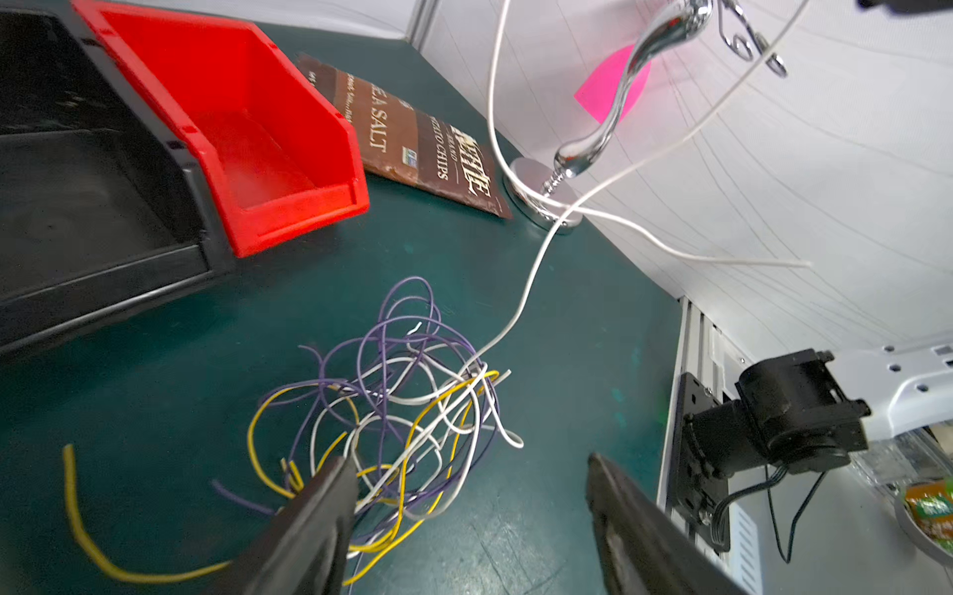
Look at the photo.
* **finger alignment to the red plastic bin at (273, 143) (cm):** left 19.5, up 5.8
* **the black bin at (114, 240) lateral position vs fingertips (cm):** left 23.2
* **side shift to align with the brown packet at (415, 149) (cm):** left 6.8
* **the red plastic bin at (273, 143) forward separation from the jaw tips along the tool axis (cm):** 29.2
